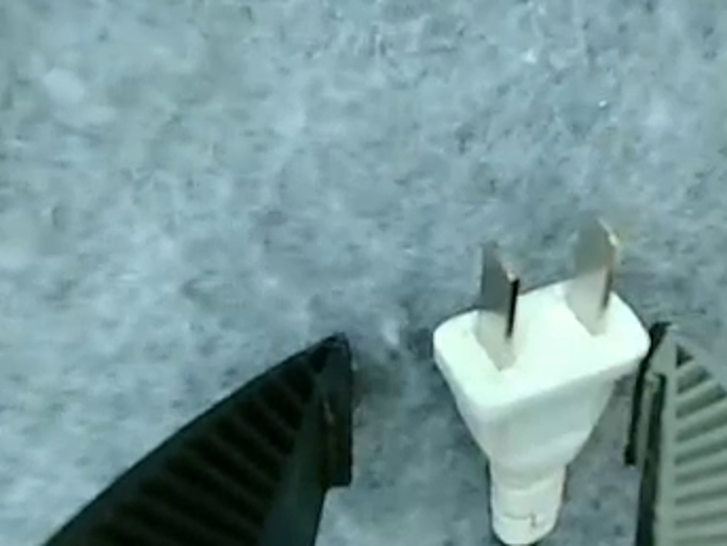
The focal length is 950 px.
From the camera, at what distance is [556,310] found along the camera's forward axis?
116mm

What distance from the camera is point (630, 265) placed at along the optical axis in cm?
11.9

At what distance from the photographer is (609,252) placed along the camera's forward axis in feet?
0.37

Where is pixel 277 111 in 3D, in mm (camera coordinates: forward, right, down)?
(98, -9, -17)

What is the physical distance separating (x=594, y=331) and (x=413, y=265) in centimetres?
2.3

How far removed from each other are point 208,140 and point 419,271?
0.03 m

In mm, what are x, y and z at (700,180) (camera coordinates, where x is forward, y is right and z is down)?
(113, 41, -11)

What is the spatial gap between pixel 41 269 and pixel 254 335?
0.03 m

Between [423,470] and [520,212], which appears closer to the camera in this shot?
[520,212]

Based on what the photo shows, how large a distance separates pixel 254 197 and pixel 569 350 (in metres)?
0.04

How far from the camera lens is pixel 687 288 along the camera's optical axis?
0.401 feet

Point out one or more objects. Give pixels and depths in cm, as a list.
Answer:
- counter (146, 39): 9.1 cm
- plug (537, 367): 11.2 cm

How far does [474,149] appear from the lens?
10.5 cm

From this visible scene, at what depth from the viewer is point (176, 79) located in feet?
0.31

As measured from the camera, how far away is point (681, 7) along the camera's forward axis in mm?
100

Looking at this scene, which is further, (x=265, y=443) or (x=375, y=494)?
(x=375, y=494)

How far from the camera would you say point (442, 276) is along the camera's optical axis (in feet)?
0.37
